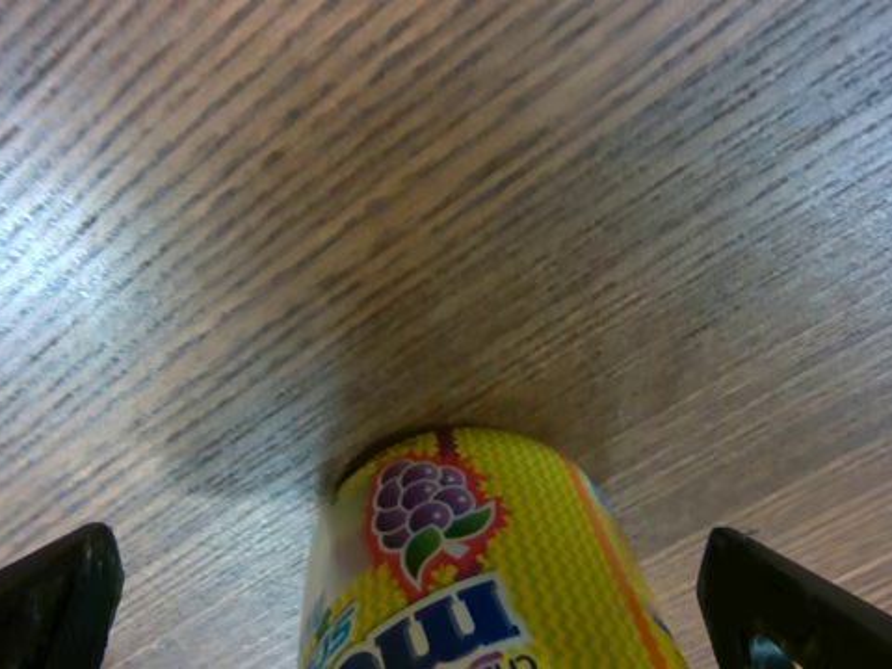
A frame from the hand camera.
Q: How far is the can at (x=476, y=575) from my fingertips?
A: 1.7 cm
